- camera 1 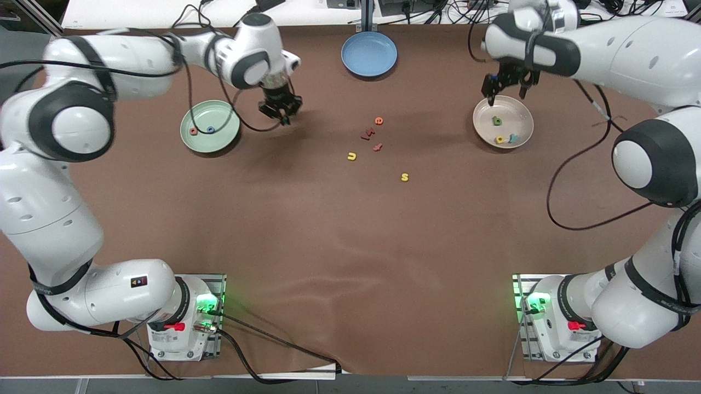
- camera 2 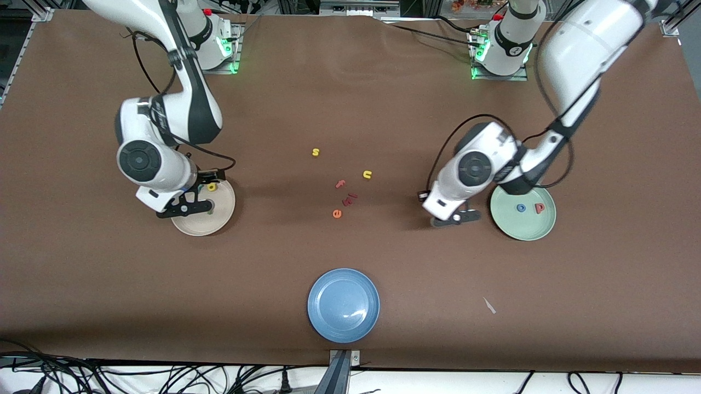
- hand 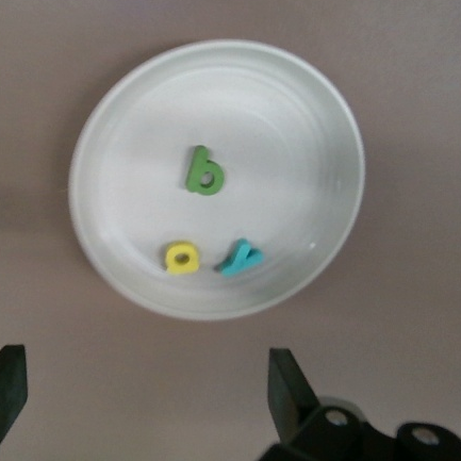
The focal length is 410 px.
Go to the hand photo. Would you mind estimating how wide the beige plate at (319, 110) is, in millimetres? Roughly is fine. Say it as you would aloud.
One hundred ninety-eight millimetres.
